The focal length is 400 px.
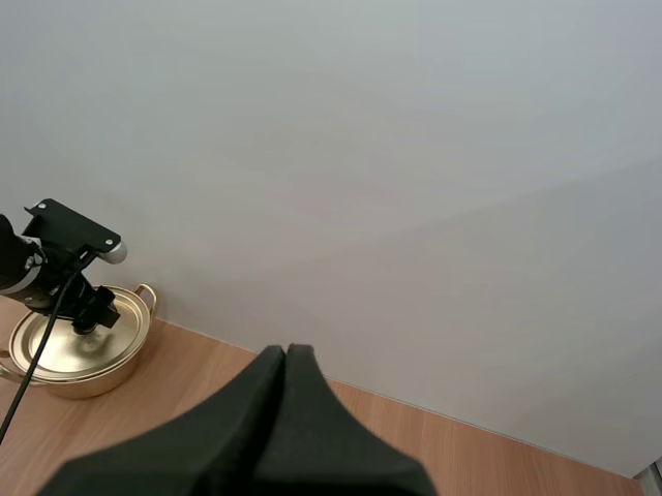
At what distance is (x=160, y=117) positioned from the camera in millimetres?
456

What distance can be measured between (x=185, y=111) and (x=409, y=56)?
0.816ft

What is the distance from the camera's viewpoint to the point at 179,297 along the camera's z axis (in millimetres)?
638

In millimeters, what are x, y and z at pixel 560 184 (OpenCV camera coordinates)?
(218, -65, 383)

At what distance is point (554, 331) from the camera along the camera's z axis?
1.573ft

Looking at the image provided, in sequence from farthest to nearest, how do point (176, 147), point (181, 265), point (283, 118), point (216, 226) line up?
point (181, 265) → point (216, 226) → point (176, 147) → point (283, 118)

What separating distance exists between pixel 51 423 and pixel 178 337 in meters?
0.200

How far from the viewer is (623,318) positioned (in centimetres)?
44.6

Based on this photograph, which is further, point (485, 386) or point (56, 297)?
point (485, 386)

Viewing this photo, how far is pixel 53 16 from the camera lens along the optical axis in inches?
16.50

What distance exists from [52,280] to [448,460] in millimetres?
558

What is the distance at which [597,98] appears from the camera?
0.336 meters

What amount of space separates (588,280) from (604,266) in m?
0.023

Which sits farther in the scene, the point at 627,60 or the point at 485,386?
the point at 485,386

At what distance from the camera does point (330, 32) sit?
14.17 inches

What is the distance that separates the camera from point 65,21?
41.9 cm

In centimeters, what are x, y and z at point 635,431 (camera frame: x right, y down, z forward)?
(40.9, 24.3, 53.7)

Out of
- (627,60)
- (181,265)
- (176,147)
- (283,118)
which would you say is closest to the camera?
(627,60)

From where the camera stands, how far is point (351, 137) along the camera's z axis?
0.412 metres

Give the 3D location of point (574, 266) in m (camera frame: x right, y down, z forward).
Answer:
(0.258, 0.015, 0.426)

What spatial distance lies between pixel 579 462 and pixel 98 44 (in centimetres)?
84.5

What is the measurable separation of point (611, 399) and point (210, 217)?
575 millimetres

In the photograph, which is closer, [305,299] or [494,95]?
[494,95]
